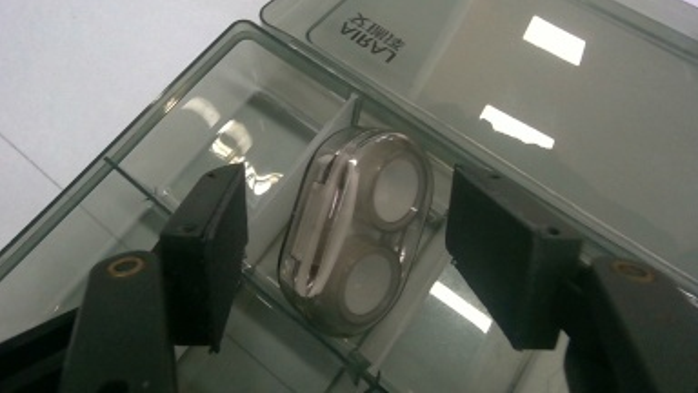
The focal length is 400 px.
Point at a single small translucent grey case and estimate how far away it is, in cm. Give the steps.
Location: (358, 230)
Endpoints: (325, 331), (386, 129)
Span in pixels = √((386 − 325)² + (331 − 129)²) = 211 px
Actual span ≈ 6.3 cm
Depth = focal length × actual span ÷ span in pixels = 400 × 6.3 ÷ 211 = 11.9 cm
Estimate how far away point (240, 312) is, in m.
0.140
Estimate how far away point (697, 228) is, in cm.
15.3
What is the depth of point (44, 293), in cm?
14.4
